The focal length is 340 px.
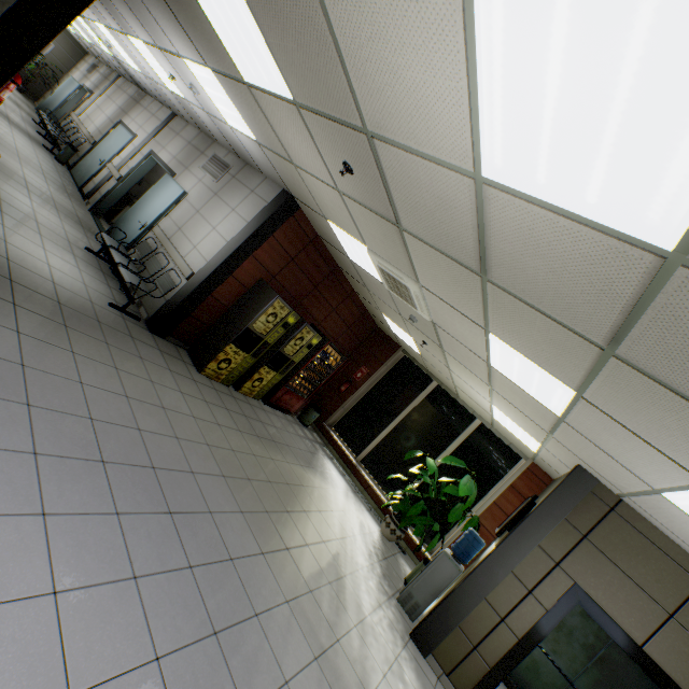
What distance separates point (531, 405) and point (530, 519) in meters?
1.63

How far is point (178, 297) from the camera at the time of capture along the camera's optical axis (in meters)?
5.80

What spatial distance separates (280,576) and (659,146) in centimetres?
419

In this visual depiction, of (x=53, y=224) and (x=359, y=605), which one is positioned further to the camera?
(x=53, y=224)

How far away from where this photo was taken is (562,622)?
6016mm

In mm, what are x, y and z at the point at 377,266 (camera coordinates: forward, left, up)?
(4820, -459, 1092)

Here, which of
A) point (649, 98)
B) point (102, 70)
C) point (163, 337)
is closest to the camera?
point (649, 98)

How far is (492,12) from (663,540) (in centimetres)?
566

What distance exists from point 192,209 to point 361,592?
23.5 feet

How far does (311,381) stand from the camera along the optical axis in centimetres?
820

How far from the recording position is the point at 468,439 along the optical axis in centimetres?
805

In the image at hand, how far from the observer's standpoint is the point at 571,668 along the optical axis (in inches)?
227

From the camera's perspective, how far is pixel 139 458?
322cm

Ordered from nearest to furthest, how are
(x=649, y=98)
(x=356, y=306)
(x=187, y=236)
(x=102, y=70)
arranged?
(x=649, y=98), (x=187, y=236), (x=356, y=306), (x=102, y=70)

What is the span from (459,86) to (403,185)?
1.09 meters

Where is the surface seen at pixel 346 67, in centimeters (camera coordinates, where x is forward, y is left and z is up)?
(213, -1, 172)

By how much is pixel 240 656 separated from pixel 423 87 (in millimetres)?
3797

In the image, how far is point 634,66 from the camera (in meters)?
1.04

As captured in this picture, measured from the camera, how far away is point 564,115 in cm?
132

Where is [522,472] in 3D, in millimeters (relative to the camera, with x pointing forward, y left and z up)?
(7254, -3752, -2686)

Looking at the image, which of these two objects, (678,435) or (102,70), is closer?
(678,435)

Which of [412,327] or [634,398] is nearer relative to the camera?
[634,398]

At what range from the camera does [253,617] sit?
2834 millimetres
